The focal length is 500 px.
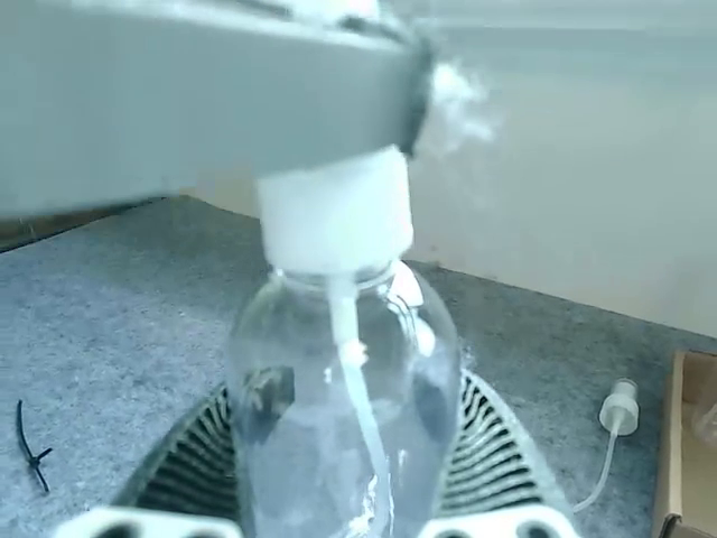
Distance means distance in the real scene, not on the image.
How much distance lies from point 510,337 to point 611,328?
93mm

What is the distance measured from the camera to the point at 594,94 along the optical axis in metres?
0.418

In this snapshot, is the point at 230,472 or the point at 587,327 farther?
the point at 587,327

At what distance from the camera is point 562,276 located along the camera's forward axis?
0.495 m

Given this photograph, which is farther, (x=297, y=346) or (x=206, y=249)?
(x=206, y=249)

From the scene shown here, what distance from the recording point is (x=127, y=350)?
43.2cm

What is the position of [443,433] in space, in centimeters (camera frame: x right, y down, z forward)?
(1.3, 3.0, 9.3)

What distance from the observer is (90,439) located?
340 mm

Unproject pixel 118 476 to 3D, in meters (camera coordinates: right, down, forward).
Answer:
(-0.156, 0.128, 0.311)

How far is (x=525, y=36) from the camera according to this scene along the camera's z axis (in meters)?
0.428

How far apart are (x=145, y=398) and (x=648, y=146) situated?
44.1 centimetres

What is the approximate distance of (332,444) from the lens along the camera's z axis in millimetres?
85

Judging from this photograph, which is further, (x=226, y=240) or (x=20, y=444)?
(x=226, y=240)

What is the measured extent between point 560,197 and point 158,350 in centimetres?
38.3

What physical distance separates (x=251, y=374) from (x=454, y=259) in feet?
1.583

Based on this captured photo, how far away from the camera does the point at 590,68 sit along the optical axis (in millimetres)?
411

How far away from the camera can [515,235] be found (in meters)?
0.507
